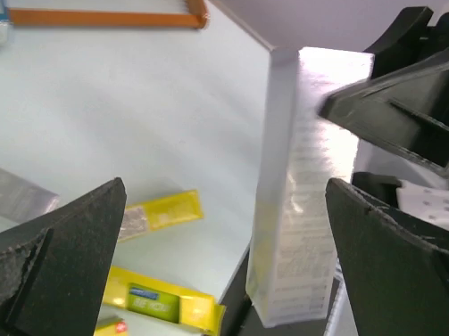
(1) Consider the silver carton at [307, 151]. Is the yellow carton at [134, 292] to its right or its left in the image?
Solution: Left.
(2) Tell me whether the yellow carton at [134, 292] has to head closer to the camera or farther from the camera to reach the silver carton at [307, 151].
Solution: Closer.
(3) in the photo, does the yellow carton at [134, 292] have to go down or up to get to the silver carton at [307, 151]?
Solution: Up.
